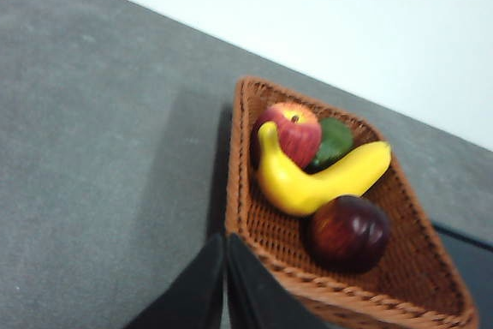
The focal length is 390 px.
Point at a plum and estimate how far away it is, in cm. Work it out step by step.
Position in the image: (347, 233)
Endpoints: (317, 262), (380, 209)
Size in the image = √((380 - 317)² + (262 - 209)²) = 82 px
Actual size ≈ 6.7 cm
Distance = focal length · actual size / size in the image = 390 · 6.7 / 82 = 31.9 cm
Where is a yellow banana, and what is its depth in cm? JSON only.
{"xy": [312, 182], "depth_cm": 34.4}
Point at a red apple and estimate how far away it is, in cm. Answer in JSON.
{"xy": [291, 129], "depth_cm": 37.0}
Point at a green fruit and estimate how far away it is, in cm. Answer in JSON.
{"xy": [335, 142], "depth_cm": 41.7}
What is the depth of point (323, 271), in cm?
32.5
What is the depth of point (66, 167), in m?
0.32
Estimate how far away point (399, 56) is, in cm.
72.9
